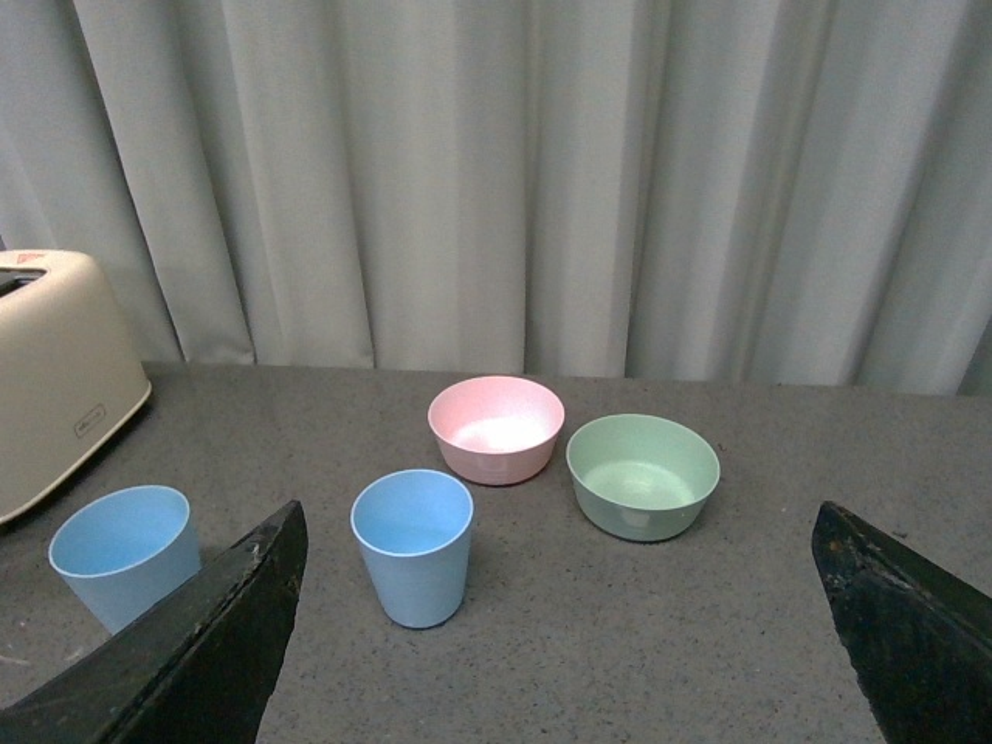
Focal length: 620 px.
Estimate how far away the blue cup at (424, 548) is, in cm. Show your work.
Actual size ≈ 10.0 cm
Edges: (397, 473), (449, 616)
Apparent size = √((449 − 397)² + (616 − 473)²) = 152 px
Distance = focal length × actual size ÷ apparent size = 620 × 10.0 ÷ 152 = 40.8 cm
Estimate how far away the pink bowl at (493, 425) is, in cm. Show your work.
Actual size ≈ 11.5 cm
Edges: (433, 430), (560, 430)
Apparent size = 560 − 433 = 127 px
Distance = focal length × actual size ÷ apparent size = 620 × 11.5 ÷ 127 = 56.1 cm
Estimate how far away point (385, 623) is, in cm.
41.4
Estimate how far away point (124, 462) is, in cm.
56.9
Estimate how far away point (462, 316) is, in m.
0.672
